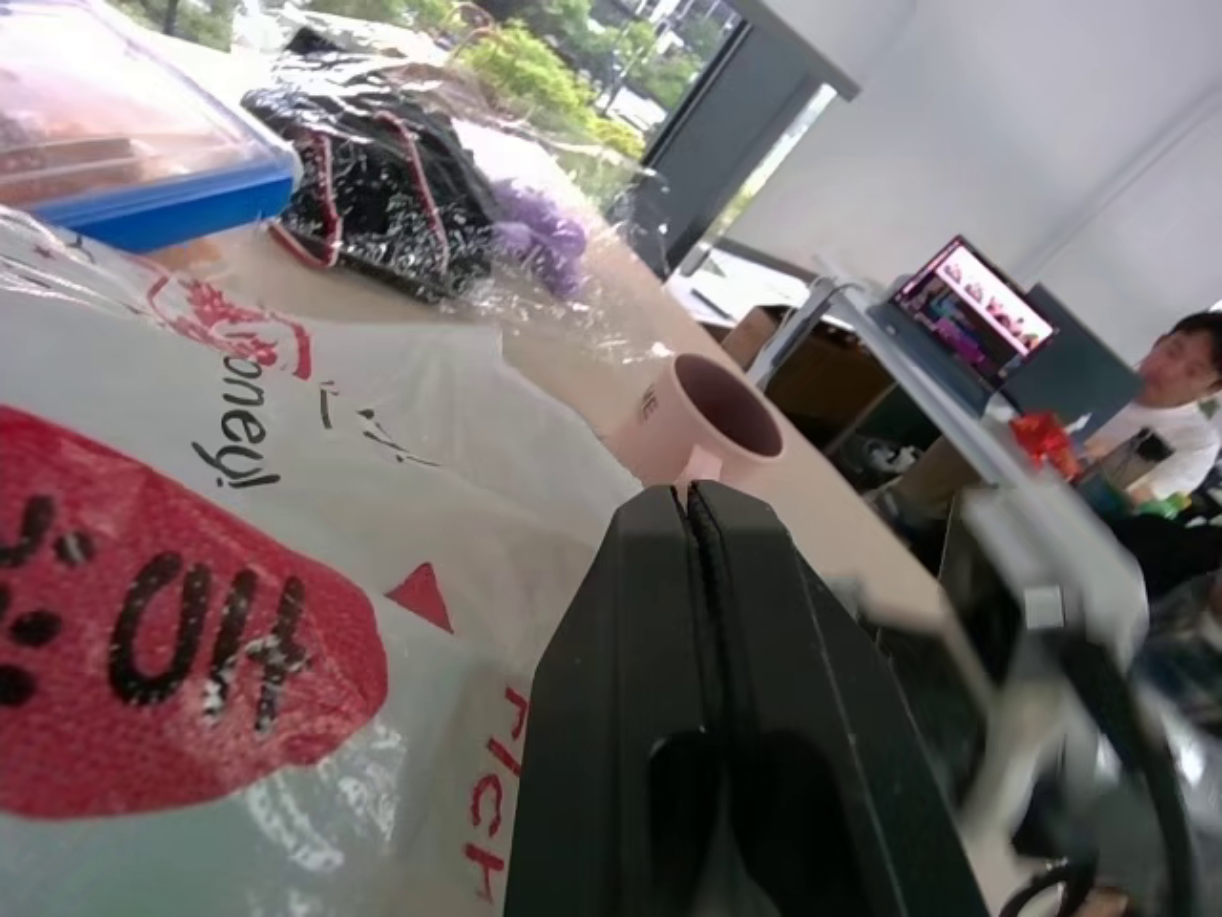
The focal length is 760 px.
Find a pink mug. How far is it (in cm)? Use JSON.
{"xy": [701, 425], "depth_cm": 37.0}
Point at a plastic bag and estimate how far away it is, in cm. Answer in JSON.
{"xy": [243, 730], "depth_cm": 6.5}
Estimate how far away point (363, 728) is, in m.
0.07
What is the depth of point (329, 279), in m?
0.39
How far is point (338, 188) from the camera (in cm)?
38.5
